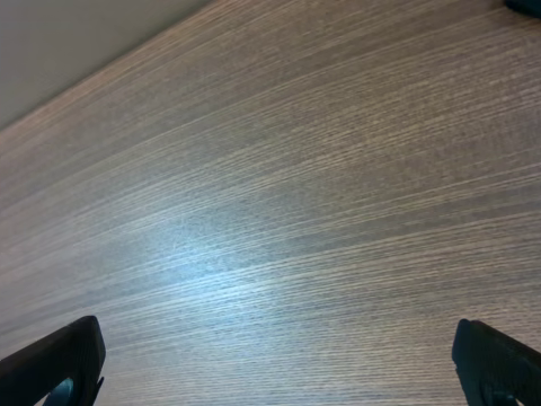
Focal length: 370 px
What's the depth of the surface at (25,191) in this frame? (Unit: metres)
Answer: 0.420 m.
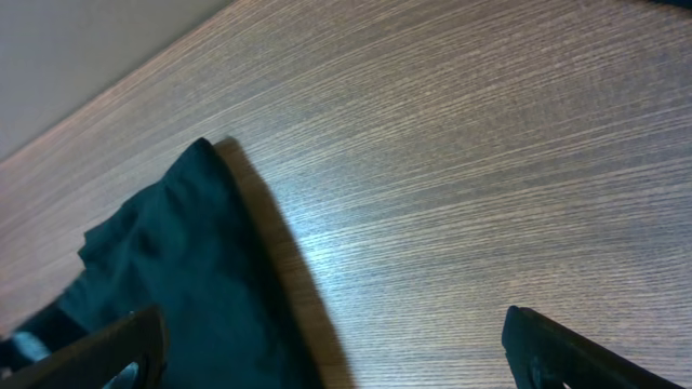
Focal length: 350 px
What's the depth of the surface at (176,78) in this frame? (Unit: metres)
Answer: 0.358 m.
